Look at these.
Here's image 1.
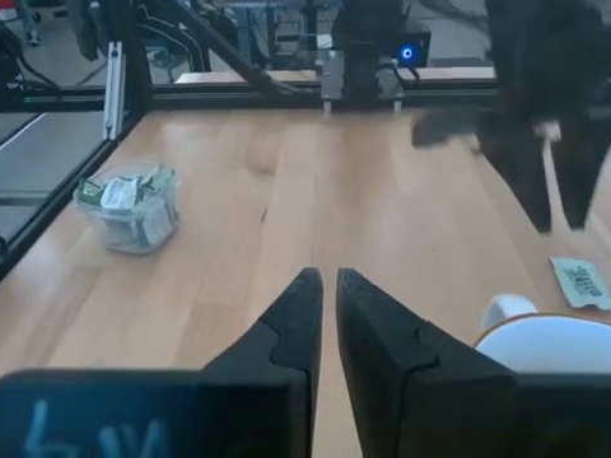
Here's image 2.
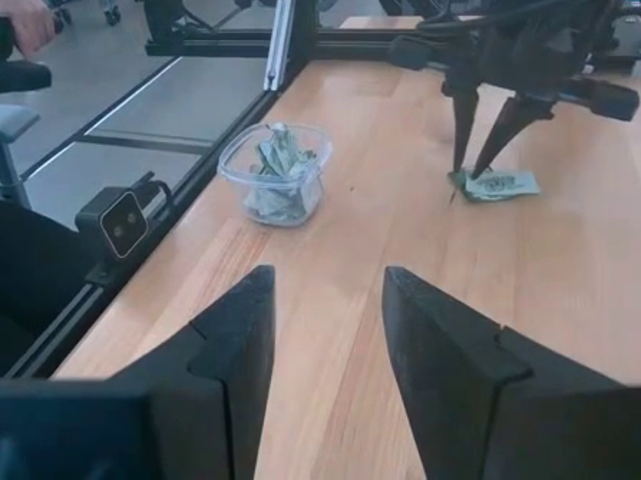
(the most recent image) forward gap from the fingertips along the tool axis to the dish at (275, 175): 273 millimetres
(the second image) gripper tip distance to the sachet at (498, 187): 343 millimetres
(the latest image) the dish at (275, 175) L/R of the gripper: left
